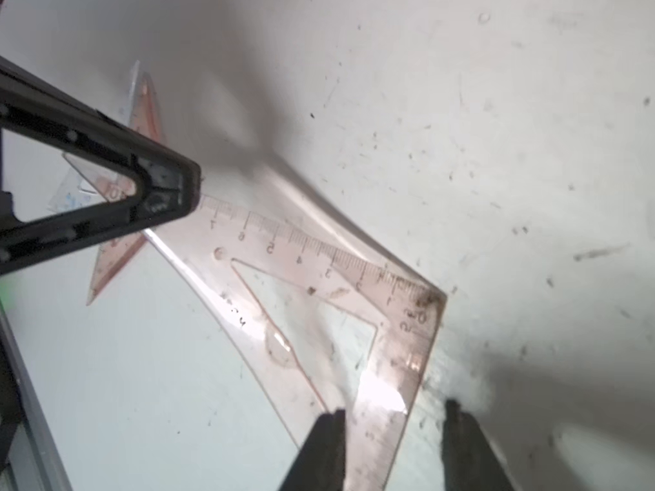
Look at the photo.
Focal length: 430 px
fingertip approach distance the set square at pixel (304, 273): 52 mm
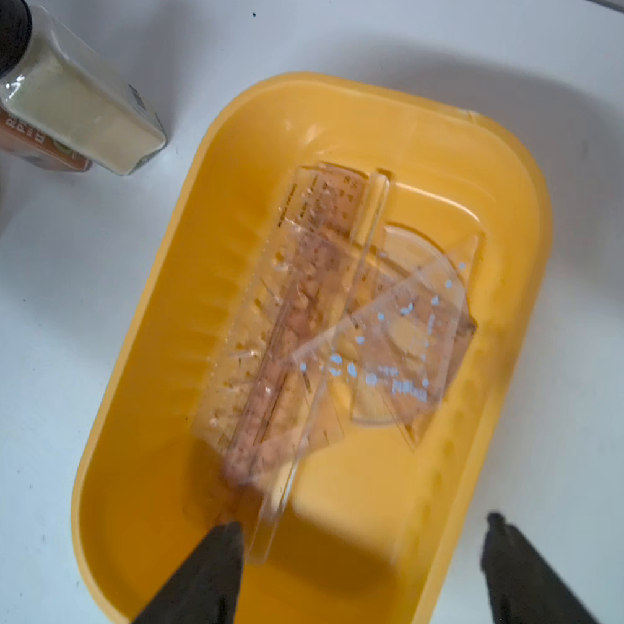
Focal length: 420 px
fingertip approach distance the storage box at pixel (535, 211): 101 mm
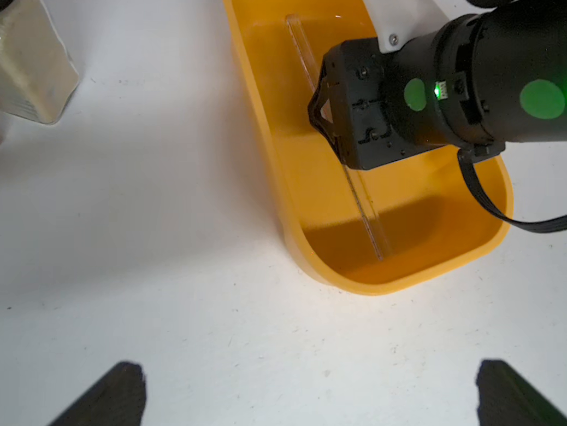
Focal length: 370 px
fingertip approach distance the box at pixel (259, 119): 148 mm
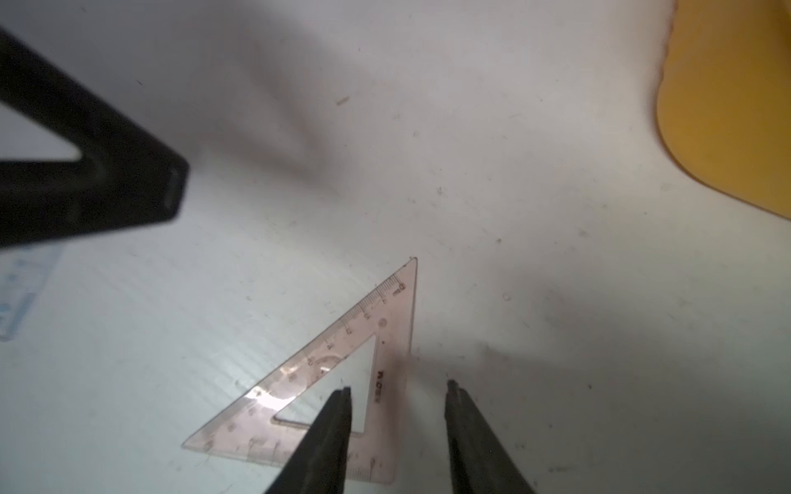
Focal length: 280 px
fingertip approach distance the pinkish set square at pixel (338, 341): 26 mm
